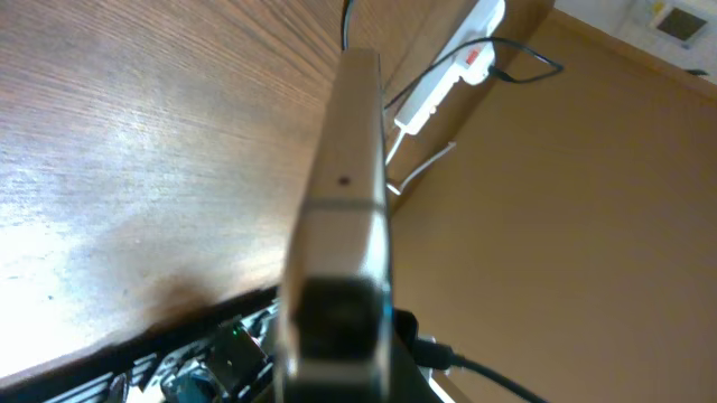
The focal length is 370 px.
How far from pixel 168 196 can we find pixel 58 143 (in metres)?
0.090

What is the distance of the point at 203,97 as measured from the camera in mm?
236

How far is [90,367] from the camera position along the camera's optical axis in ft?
1.062

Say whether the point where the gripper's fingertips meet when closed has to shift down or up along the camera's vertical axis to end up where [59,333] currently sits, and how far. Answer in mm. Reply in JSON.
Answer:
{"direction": "down", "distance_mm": 66}

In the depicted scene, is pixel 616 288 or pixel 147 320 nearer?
pixel 147 320

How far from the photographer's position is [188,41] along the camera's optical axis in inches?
8.00

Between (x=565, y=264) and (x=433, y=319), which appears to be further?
(x=433, y=319)

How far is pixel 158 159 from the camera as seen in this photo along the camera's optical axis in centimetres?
24.0

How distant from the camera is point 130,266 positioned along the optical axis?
0.288 m

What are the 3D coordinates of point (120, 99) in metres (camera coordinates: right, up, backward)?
(-0.129, 0.056, -0.194)

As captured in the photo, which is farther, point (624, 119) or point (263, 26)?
point (624, 119)

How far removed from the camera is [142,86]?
20.0 centimetres

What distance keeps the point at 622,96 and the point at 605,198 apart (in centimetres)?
21.5

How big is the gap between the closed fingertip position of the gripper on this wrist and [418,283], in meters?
0.863

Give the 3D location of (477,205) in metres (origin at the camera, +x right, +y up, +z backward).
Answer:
(0.285, -0.006, -0.873)

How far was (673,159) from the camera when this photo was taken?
0.715 meters

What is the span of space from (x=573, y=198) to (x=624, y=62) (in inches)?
11.76

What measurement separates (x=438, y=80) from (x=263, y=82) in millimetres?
292

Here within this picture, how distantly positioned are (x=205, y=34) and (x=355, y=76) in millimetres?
150

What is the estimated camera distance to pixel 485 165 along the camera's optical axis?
86.9 centimetres

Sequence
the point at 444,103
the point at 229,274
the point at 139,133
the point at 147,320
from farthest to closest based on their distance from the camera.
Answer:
the point at 444,103 → the point at 229,274 → the point at 147,320 → the point at 139,133

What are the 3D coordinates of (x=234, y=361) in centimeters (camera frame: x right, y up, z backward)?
(-15.5, -19.7, -45.0)

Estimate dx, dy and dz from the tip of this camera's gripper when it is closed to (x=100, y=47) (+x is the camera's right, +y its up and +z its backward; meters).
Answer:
(-0.122, 0.108, -0.076)

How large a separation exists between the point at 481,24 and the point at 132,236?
46.8cm

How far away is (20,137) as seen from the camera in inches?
6.67

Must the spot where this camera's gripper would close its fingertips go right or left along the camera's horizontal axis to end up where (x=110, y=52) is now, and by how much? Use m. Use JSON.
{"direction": "left", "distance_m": 0.120}

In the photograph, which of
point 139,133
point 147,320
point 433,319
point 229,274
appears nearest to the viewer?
point 139,133
